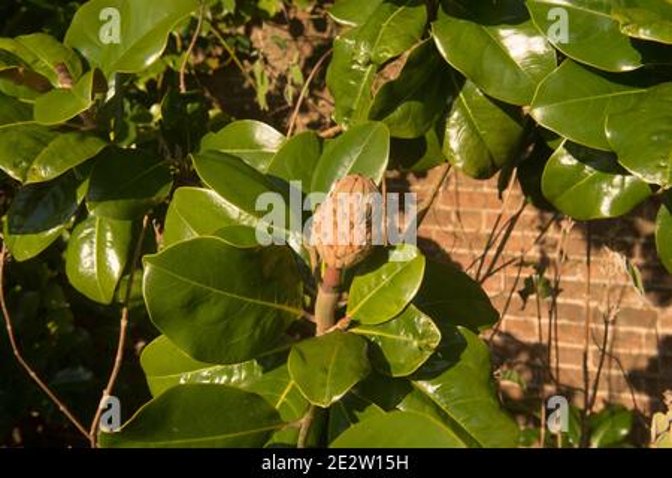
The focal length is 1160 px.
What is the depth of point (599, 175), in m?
1.192
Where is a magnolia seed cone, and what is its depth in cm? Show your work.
Pixel: (345, 223)
Edge pixels: (333, 266), (357, 175)
Span in pixels = sqrt((357 - 333)^2 + (266 - 175)^2) = 94 px
True span ≈ 8.0 cm
Depth = focal length * true span / span in pixels = 1160 * 8.0 / 94 = 98.7 cm
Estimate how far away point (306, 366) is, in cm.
101.8
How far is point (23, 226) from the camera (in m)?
1.235
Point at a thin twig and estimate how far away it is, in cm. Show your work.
Pixel: (121, 335)
Edge pixels: (94, 445), (148, 215)
Span in pixels = sqrt((148 - 94)^2 + (445 - 215)^2) = 236 px
True span ≈ 28.3 cm
Depth = focal length * true span / span in pixels = 1160 * 28.3 / 236 = 139.1 cm
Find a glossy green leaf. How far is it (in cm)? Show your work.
Pixel: (199, 433)
Edge pixels: (100, 435), (278, 414)
Span in pixels = sqrt((278 - 100)^2 + (435 - 414)^2) = 179 px
True span ≈ 15.7 cm
Depth = focal length * true span / span in pixels = 1160 * 15.7 / 179 = 101.7 cm
